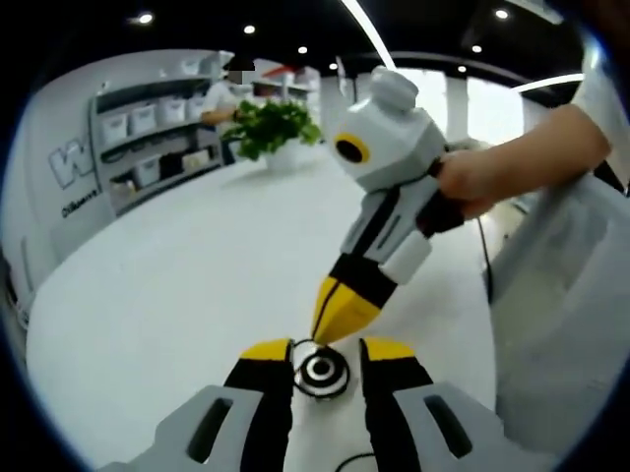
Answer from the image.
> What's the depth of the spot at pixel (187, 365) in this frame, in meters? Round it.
about 0.14 m
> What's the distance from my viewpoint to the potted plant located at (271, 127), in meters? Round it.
about 0.63 m
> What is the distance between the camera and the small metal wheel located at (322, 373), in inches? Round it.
about 5 in
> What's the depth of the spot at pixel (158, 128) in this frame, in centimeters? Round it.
about 129 cm
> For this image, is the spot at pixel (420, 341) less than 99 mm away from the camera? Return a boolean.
false
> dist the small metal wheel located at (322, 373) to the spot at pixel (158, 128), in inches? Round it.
about 88 in
